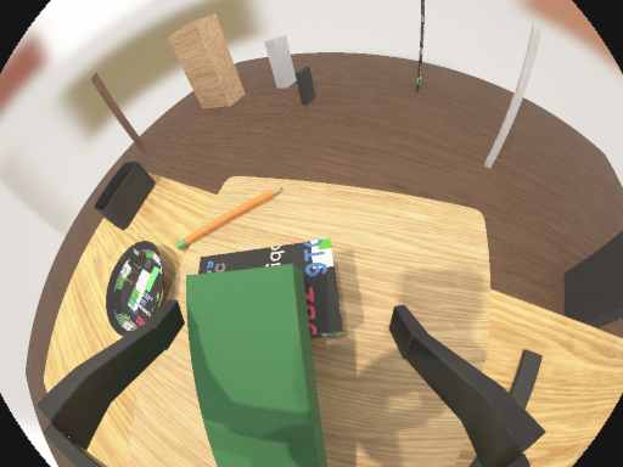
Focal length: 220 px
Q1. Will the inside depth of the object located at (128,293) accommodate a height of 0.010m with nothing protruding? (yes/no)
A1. Yes.

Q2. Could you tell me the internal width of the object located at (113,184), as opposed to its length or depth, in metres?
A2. Around 0.063m.

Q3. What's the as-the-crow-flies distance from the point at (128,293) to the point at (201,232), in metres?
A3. Around 0.123m.

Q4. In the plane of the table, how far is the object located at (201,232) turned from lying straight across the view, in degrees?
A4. Around 28 deg.

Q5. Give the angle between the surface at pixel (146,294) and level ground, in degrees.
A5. Around 0 deg.

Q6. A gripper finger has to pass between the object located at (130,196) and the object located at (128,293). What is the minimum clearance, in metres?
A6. Around 0.078m.

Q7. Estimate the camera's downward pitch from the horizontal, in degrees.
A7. Around 59 deg.

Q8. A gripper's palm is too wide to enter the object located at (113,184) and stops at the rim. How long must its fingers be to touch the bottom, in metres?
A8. Around 0.047m.

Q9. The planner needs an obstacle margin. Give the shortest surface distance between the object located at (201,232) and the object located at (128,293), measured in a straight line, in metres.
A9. Around 0.020m.

